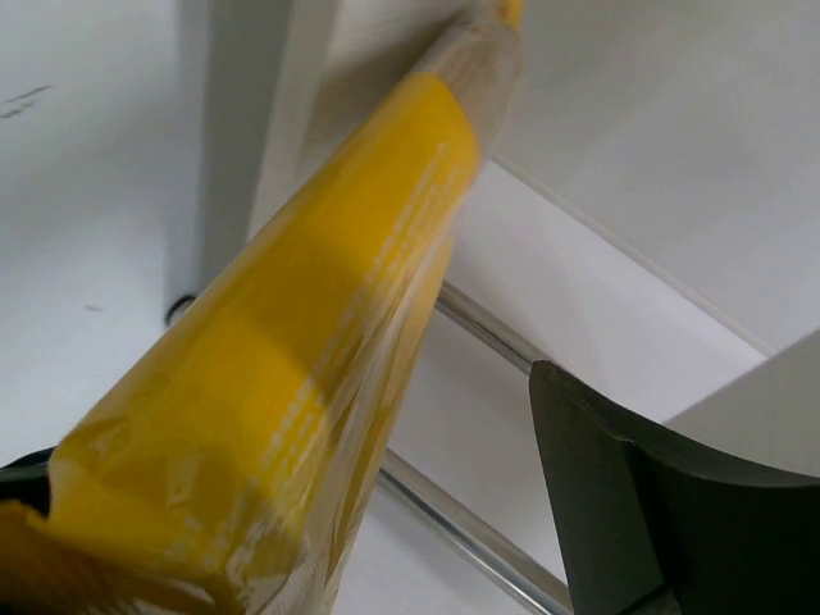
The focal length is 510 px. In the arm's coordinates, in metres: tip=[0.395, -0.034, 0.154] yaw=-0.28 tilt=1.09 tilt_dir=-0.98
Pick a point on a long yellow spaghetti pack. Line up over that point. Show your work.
Long yellow spaghetti pack: pixel (235, 426)
Where the gripper would land: (27, 110)
Offset right in the picture ≈ -0.017 m (measured in the arm's xy plane; from this camera angle, the point appears right of the landing spot)
Offset up in the picture ≈ 0.074 m (measured in the arm's xy plane; from this camera angle, the point appears below the landing spot)
Picture right, in the arm's axes = (cos(yaw), sin(yaw)) = (cos(-0.28), sin(-0.28)) = (0.961, -0.276)
Picture up, in the arm's axes = (-sin(yaw), cos(yaw)) = (0.276, 0.961)
Move = offset right · picture right + offset up · picture up = -0.017 · (0.961, -0.276) + 0.074 · (0.276, 0.961) = (0.004, 0.076) m
New position = tip + move = (0.395, -0.034) + (0.004, 0.076) = (0.399, 0.042) m
Length of the move = √(0.004² + 0.076²) = 0.076 m
Lined up already (within 0.02 m)? 0.076 ≥ 0.02, so no
